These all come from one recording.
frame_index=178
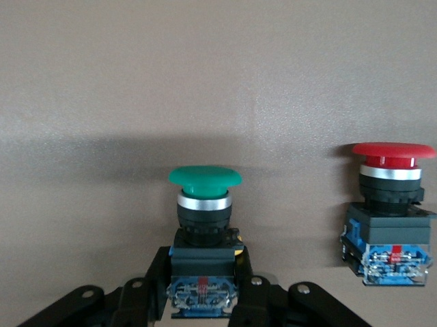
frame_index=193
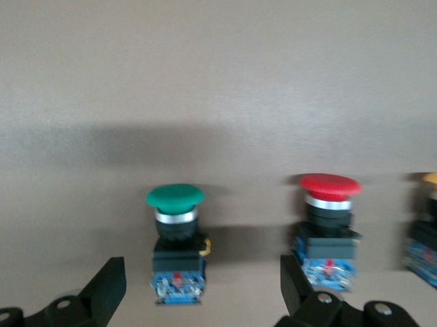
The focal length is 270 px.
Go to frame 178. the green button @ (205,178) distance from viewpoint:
12.8 cm
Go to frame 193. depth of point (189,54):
18.4 cm
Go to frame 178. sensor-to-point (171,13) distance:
15.6 cm
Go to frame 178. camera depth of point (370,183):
14.3 cm
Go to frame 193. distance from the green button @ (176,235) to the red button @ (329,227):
10.2 cm
